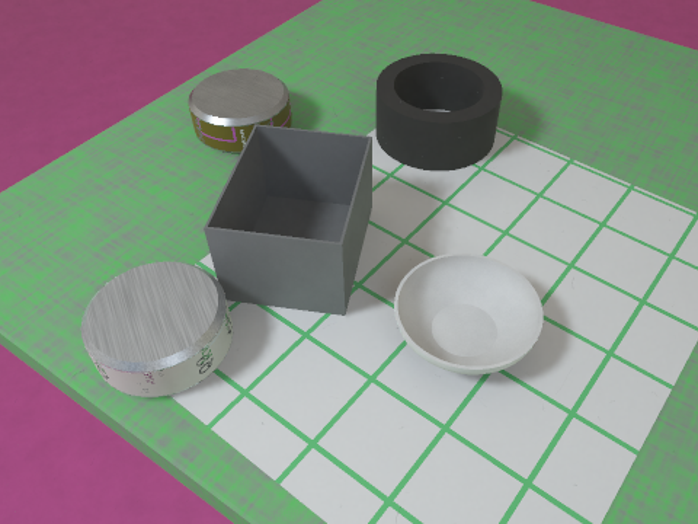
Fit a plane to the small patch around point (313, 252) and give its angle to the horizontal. 90 degrees
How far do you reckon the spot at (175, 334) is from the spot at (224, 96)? 9.8 in
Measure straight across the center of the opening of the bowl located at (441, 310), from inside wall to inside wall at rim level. 3.5 in
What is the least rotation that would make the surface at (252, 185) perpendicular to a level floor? 0 degrees
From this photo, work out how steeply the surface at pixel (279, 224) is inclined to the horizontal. 0 degrees
